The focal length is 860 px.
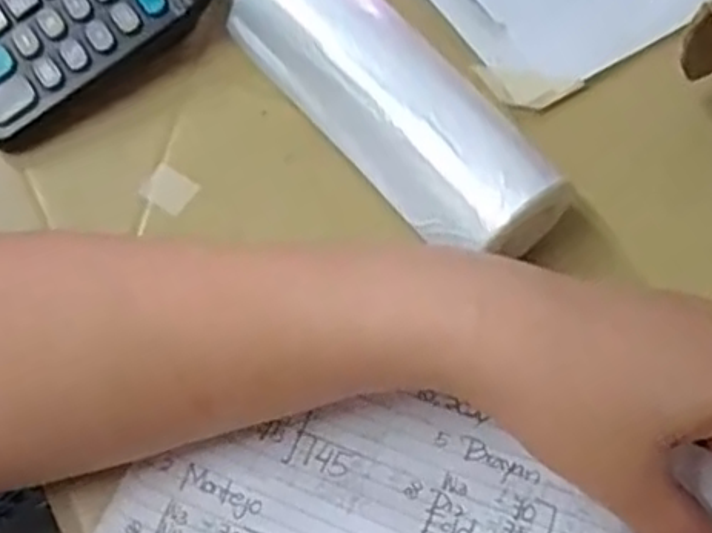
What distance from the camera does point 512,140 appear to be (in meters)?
0.322

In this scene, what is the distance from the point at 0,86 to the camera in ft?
1.252

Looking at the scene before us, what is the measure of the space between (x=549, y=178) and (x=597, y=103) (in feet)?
0.263

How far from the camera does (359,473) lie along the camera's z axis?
30.9cm

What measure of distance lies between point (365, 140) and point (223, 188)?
6.8 centimetres

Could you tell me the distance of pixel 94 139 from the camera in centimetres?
38.8

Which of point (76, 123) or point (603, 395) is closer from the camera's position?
point (603, 395)

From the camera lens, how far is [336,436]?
0.318 m

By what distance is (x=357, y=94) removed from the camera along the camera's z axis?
34.4cm

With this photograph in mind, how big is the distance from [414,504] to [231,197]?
154 millimetres

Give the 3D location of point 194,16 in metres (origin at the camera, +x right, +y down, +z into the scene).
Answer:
(-0.072, -0.110, 0.385)

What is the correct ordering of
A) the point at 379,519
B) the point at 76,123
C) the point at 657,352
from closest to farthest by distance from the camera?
the point at 657,352, the point at 379,519, the point at 76,123

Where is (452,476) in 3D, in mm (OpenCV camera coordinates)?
(35, 76, 304)

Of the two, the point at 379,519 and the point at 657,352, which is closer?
the point at 657,352

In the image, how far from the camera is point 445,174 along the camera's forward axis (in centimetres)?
32.3

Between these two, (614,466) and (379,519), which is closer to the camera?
(614,466)

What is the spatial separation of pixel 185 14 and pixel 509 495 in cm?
24.6

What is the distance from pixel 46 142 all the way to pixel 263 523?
7.85 inches

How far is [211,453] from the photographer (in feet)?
1.047

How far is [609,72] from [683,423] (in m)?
0.183

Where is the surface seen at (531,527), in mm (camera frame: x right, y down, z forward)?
(60, 90, 290)

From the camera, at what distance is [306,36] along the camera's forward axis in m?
0.352

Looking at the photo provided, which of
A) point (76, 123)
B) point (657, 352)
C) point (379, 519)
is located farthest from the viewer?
point (76, 123)
